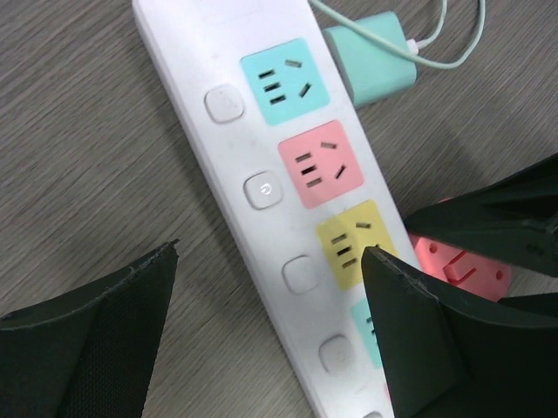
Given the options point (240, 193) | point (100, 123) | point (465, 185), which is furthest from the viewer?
point (465, 185)

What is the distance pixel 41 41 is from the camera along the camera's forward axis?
0.530 feet

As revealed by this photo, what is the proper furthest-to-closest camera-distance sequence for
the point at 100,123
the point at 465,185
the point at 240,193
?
the point at 465,185
the point at 100,123
the point at 240,193

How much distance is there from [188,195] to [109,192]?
38 millimetres

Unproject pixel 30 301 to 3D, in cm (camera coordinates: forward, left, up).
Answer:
(15.6, 11.5, -4.2)

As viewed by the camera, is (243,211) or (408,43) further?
(408,43)

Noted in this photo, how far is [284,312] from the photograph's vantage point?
15.1cm

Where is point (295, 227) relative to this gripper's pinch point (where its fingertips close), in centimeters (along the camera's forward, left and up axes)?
(0.2, -1.0, 1.1)

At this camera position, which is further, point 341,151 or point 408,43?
point 408,43

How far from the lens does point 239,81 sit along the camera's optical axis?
0.14 m

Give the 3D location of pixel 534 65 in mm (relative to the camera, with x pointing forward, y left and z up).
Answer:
(235, -177, 101)

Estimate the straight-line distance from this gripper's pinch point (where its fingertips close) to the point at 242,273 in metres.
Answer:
0.04

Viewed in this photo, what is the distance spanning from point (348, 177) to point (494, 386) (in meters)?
0.11

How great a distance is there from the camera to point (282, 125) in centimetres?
14.9

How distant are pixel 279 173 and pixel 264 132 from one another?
0.061ft

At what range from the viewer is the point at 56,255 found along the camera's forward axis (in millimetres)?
159

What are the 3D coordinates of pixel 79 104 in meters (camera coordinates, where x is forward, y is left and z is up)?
(0.164, 0.097, 0.051)

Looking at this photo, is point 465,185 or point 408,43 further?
point 465,185

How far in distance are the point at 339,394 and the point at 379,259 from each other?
0.07 m

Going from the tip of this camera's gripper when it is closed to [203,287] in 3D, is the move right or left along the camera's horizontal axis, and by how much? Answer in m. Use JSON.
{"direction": "left", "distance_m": 0.036}

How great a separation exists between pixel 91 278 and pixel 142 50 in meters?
0.12

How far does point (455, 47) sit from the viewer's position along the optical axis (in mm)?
219

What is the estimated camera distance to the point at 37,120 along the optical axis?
0.16 meters

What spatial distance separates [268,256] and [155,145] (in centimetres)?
8.2

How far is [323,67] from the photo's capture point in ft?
0.51

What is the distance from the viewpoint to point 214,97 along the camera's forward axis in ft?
0.46

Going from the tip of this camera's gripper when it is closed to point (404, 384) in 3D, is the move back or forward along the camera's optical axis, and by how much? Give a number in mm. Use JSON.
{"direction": "back", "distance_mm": 44}
